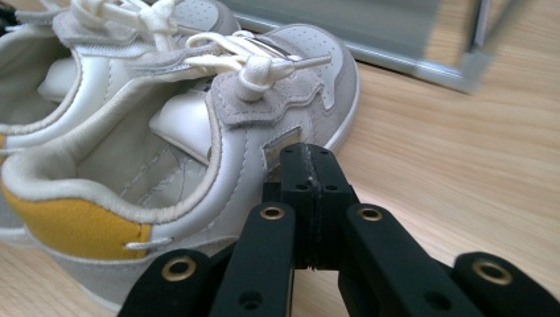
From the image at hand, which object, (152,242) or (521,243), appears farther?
(521,243)

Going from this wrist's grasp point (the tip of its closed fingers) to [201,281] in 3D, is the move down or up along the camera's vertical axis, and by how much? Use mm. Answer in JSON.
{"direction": "down", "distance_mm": 17}

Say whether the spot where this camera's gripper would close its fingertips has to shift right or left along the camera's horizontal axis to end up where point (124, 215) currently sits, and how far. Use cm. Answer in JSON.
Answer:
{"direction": "left", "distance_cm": 5.0}

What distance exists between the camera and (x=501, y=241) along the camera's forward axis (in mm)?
124

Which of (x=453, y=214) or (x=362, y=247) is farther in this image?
(x=453, y=214)

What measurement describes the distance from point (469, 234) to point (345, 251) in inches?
3.30

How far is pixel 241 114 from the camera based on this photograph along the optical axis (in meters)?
0.090

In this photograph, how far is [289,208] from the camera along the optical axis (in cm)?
7.4

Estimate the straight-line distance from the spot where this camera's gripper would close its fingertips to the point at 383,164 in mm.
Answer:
56

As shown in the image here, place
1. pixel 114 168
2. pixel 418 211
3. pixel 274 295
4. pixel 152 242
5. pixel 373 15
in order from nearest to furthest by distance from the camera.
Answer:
pixel 274 295 < pixel 152 242 < pixel 114 168 < pixel 418 211 < pixel 373 15

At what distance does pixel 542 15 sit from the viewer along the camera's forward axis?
0.731 ft

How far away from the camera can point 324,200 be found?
0.256 feet

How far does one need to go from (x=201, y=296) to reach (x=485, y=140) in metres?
0.167

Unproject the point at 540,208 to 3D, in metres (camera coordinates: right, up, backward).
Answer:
(0.122, -0.023, -0.133)

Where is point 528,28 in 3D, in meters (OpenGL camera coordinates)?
(0.187, 0.097, -0.214)

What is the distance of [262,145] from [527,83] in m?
0.189

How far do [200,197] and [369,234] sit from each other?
0.047 m

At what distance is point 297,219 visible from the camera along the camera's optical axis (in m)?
0.079

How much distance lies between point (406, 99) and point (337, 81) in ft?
0.185

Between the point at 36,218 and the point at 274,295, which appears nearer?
the point at 274,295

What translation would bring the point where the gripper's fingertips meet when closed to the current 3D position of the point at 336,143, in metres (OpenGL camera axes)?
(0.019, 0.014, -0.026)

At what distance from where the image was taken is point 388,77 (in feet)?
0.604

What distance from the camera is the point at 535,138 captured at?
15.6cm

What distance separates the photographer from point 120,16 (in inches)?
4.58

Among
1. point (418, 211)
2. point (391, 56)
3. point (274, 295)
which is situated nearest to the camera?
point (274, 295)

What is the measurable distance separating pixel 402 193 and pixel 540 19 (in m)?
0.205

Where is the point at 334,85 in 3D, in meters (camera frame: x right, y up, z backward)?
(0.027, 0.036, -0.141)
